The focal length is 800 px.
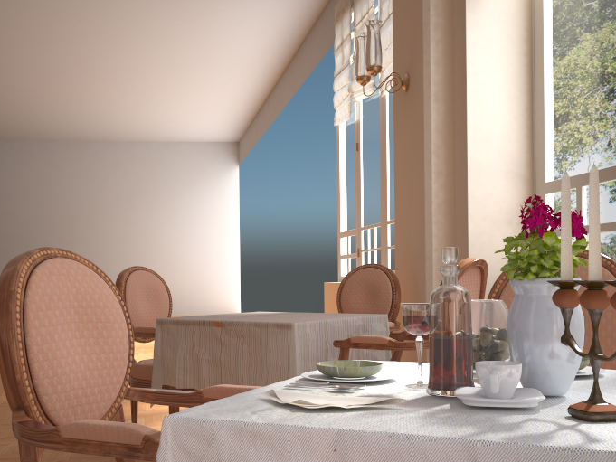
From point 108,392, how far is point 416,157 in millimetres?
3077

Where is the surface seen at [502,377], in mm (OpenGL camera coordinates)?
(264, -200, -1103)

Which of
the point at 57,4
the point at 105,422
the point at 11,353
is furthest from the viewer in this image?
the point at 57,4

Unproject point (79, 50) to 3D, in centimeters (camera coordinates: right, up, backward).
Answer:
(-313, 247, -1095)

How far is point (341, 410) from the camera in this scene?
109 cm

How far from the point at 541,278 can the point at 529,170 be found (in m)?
3.17

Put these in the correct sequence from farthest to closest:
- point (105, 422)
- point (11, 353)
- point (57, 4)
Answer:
point (57, 4) → point (11, 353) → point (105, 422)

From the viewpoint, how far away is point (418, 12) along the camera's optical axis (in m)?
4.47

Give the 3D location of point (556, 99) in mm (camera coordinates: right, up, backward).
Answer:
(1197, 634, -4033)

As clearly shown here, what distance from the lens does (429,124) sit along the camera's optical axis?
14.3 feet

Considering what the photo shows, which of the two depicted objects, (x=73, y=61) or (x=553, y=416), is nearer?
(x=553, y=416)

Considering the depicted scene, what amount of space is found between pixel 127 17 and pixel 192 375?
23.5ft

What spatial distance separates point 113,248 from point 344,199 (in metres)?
10.9

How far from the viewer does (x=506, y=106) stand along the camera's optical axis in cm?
423

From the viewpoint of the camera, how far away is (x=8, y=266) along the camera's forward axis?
1.54 m

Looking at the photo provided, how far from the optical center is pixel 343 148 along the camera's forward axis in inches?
327

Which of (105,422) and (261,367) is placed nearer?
(105,422)

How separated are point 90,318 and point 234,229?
55.6 feet

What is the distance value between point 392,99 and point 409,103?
6.84 ft

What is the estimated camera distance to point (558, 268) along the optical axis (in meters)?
1.18

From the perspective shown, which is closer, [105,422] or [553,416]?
[553,416]

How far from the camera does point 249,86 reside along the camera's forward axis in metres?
13.3

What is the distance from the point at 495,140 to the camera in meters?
4.21
